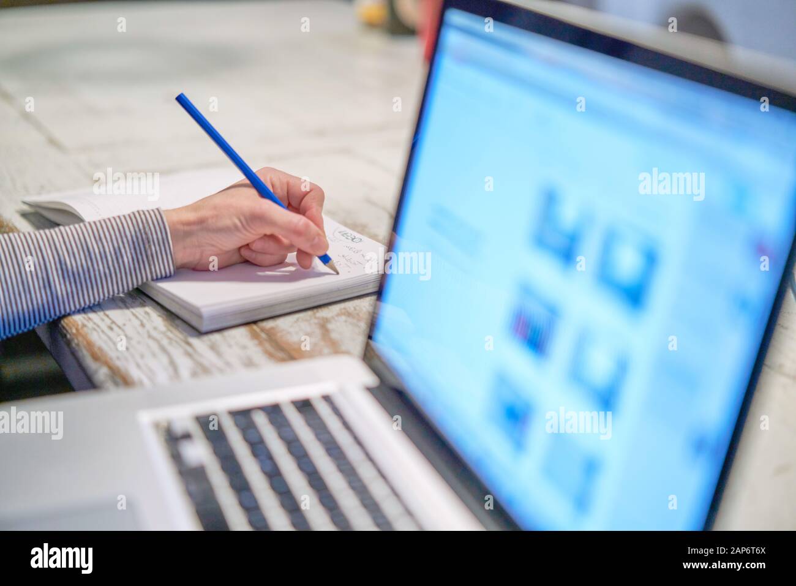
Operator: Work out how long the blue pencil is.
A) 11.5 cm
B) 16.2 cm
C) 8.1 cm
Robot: B
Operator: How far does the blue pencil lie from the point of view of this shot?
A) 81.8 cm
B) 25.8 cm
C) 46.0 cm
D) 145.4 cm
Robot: A
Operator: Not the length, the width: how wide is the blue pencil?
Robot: 0.6 cm.
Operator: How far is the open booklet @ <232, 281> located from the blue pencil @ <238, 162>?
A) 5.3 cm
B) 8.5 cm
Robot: B
